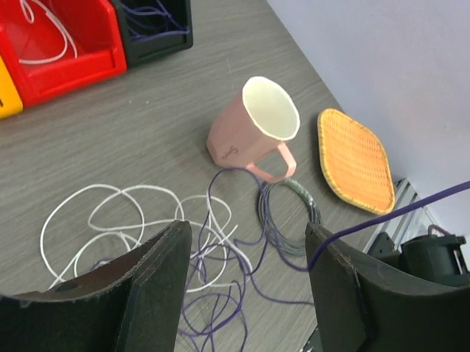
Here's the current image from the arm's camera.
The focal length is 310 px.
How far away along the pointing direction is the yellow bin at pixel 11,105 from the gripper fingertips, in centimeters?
The along-axis distance from the fingertips to the yellow bin at pixel 11,105 works out to 15.6cm.
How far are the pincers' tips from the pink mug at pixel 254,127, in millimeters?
The pink mug at pixel 254,127 lies roughly 205mm from the fingertips.
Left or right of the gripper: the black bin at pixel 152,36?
Relative to my fingers, the black bin at pixel 152,36 is on my left.
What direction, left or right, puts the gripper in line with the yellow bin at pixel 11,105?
With respect to the fingers, the yellow bin at pixel 11,105 is located on the left.
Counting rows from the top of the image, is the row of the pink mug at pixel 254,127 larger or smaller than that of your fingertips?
The row number is smaller for the pink mug at pixel 254,127.
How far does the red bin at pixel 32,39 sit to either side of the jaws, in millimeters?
The TCP must translate sideways to align with the red bin at pixel 32,39, by 238mm to the left.
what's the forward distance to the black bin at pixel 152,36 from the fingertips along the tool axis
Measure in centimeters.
In the gripper's forward direction, the gap from the tips to the black bin at pixel 152,36 measures 32.0cm.
